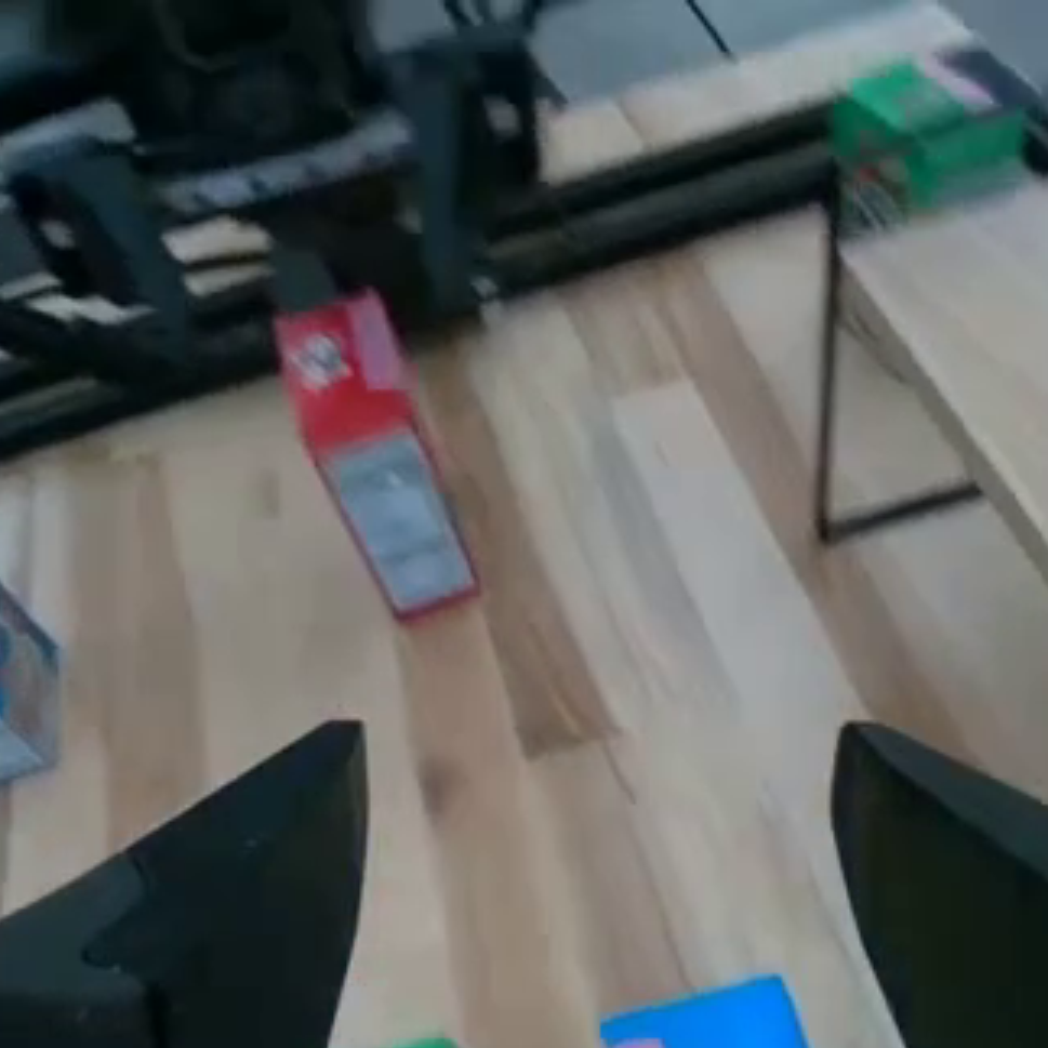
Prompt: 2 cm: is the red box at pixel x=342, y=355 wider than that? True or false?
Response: true

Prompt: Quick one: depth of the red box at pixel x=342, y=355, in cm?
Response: 41 cm

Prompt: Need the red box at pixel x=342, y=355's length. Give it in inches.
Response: 5 in

